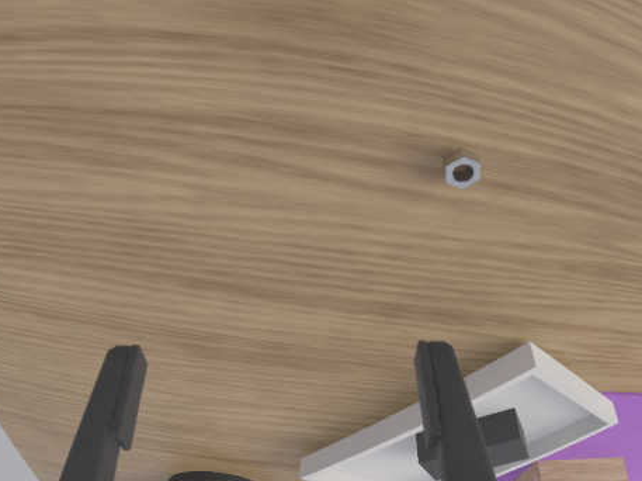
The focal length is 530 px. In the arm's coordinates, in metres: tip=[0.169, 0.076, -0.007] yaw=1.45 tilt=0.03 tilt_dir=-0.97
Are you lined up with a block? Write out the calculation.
Block: at (496, 439)
Where the gripper would land: (292, 140)
Error right in the picture ≈ 0.120 m
Error up in the picture ≈ -0.199 m
Picture right, in the arm's axes = (cos(yaw), sin(yaw)) = (cos(1.45), sin(1.45)) = (0.121, 0.993)
Picture up, in the arm's axes = (-sin(yaw), cos(yaw)) = (-0.993, 0.121)
Move = error right × picture right + error up × picture up = 0.120 × (0.121, 0.993) + (-0.199) × (-0.993, 0.121) = (0.212, 0.095) m
Target = tip + move = (0.169, 0.076) + (0.212, 0.095) = (0.381, 0.171) m
Distance to move = √(0.212² + 0.095²) = 0.232 m
Lined up (within 0.02 m)? 0.232 ≥ 0.02, so no
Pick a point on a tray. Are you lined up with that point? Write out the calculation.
Tray: at (530, 402)
Where the gripper would land: (292, 140)
Error right in the picture ≈ 0.144 m
Error up in the picture ≈ -0.187 m
Picture right, in the arm's axes = (cos(yaw), sin(yaw)) = (cos(1.45), sin(1.45)) = (0.121, 0.993)
Picture up, in the arm's axes = (-sin(yaw), cos(yaw)) = (-0.993, 0.121)
Move = error right × picture right + error up × picture up = 0.144 × (0.121, 0.993) + (-0.187) × (-0.993, 0.121) = (0.203, 0.120) m
Target = tip + move = (0.169, 0.076) + (0.203, 0.120) = (0.372, 0.196) m
Distance to move = √(0.203² + 0.120²) = 0.236 m
Lined up (within 0.02 m)? 0.236 ≥ 0.02, so no
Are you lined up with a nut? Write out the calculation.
Nut: at (464, 175)
Where the gripper would land: (292, 140)
Error right in the picture ≈ 0.064 m
Error up in the picture ≈ -0.013 m
Picture right, in the arm's axes = (cos(yaw), sin(yaw)) = (cos(1.45), sin(1.45)) = (0.121, 0.993)
Picture up, in the arm's axes = (-sin(yaw), cos(yaw)) = (-0.993, 0.121)
Move = error right × picture right + error up × picture up = 0.064 × (0.121, 0.993) + (-0.013) × (-0.993, 0.121) = (0.021, 0.062) m
Target = tip + move = (0.169, 0.076) + (0.021, 0.062) = (0.190, 0.138) m
Distance to move = √(0.021² + 0.062²) = 0.065 m
Lined up (within 0.02 m)? 0.065 ≥ 0.02, so no
